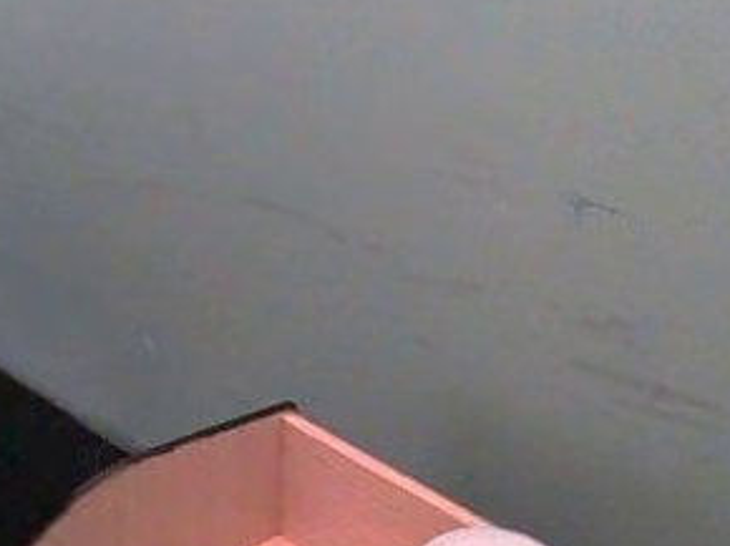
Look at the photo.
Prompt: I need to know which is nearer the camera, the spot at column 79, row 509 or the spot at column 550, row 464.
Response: spot at column 79, row 509

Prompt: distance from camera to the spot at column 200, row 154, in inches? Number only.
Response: 19.9

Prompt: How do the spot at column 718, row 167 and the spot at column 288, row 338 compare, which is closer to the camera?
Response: spot at column 718, row 167

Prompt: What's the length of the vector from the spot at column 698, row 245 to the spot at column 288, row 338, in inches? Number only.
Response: 8.8

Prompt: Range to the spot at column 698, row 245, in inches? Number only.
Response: 12.8

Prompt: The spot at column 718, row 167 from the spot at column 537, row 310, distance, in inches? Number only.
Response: 3.7

